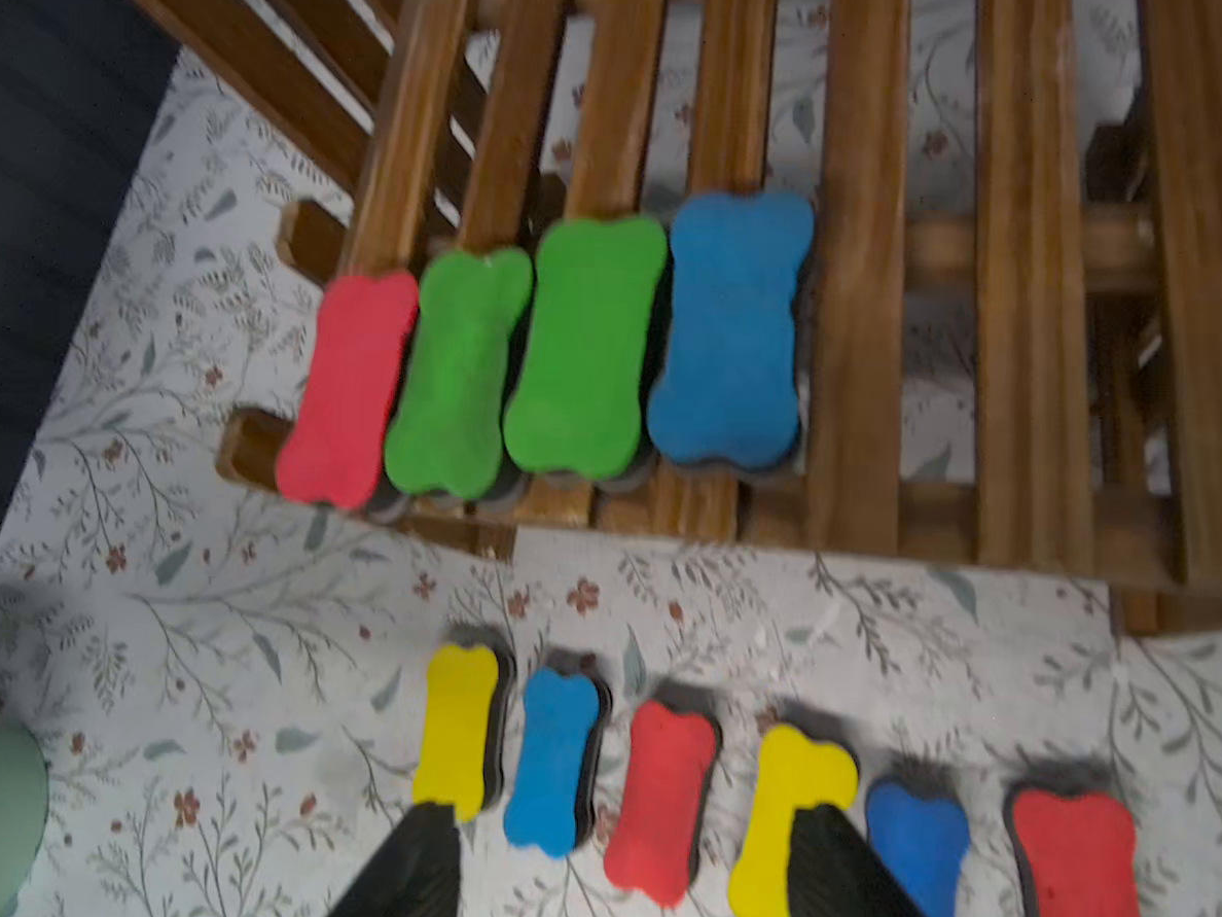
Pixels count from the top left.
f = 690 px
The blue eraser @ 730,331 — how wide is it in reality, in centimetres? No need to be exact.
~3 centimetres
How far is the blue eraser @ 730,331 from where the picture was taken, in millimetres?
~179 millimetres
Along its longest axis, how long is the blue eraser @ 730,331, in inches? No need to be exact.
~3 inches
